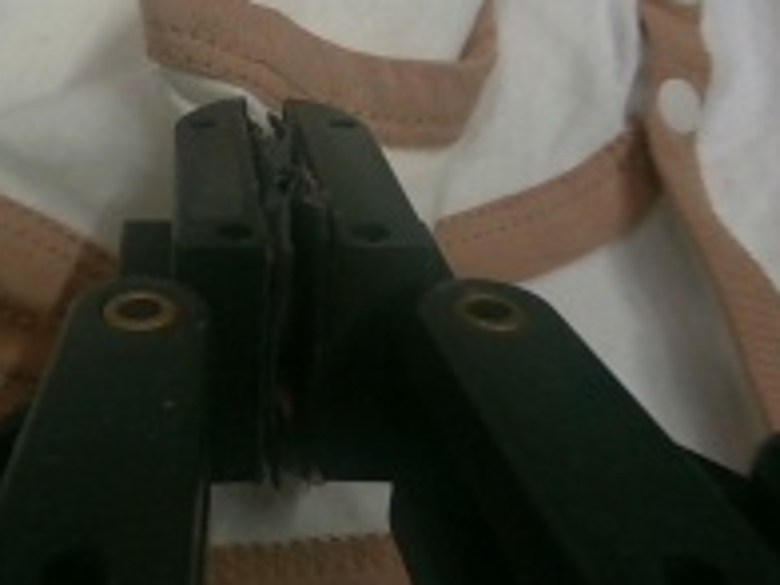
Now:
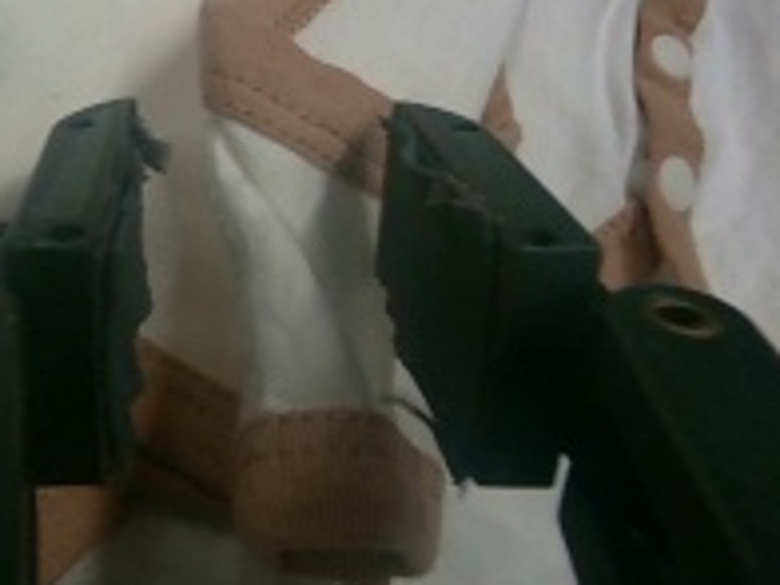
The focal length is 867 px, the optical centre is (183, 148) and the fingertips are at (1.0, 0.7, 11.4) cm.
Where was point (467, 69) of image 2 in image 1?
[442, 4]
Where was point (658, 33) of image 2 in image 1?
out of view
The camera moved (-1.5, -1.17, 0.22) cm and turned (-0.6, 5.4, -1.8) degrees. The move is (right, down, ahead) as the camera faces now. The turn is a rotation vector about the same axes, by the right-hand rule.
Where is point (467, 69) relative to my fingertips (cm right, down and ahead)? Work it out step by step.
Same point in image 1: (442, 4)
Lens distortion: small
With the camera's turn undone = (442, 4) rotated by (0.6, -5.4, 1.8) degrees = (360, 5)
Shift in x = 360 - 467 = -107 px
Pixels from centre = 360 - 183 = 177 px
Depth = (focal length × move right - pixels from centre × move ahead) / shift = (867 × (-1.5) - 177 × 0.22) / (-107) = (-1300.5 - 38.94) / (-107) = -1339.44 / (-107) = 12.5 cm
Right of the camera = (x - centre x) × depth / focal length = (467 - 183) × 12.5 / 867 = 4.1 cm
Down from the camera = (y - centre y) × depth / focal length = (69 - 148) × 12.5 / 867 = -1.1 cm
From the fingertips = (right, down, depth) - fingertips = (4.1, -1.1, 12.5) - (1.0, 0.7, 11.4) = (3.1, -1.8, 1.1) cm
Between the fingers? no
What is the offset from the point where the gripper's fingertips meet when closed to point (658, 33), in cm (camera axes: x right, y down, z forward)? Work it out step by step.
Same point in image 1: out of view, so can't triangulate
Depth ≈ 15.7 cm
Right of the camera = (x - centre x) × depth / focal length = (658 - 183) × 15.7 / 867 = 8.6 cm
Down from the camera = (y - centre y) × depth / focal length = (33 - 148) × 15.7 / 867 = -2.1 cm
From the fingertips = (right, down, depth) - fingertips = (8.6, -2.1, 15.7) - (1.0, 0.7, 11.4) = (7.6, -2.8, 4.3) cm
Between the fingers? no
